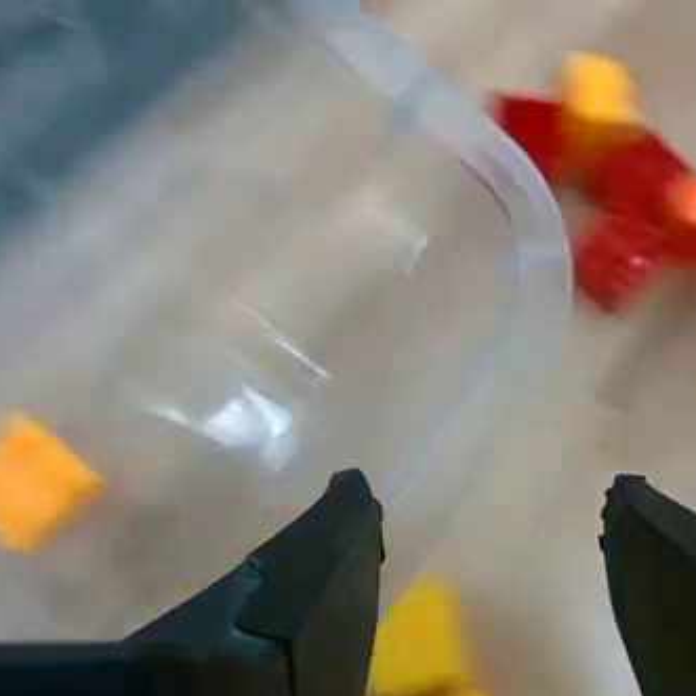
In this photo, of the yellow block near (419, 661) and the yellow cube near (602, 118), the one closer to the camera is the yellow block.
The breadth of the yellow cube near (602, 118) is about 30 millimeters.
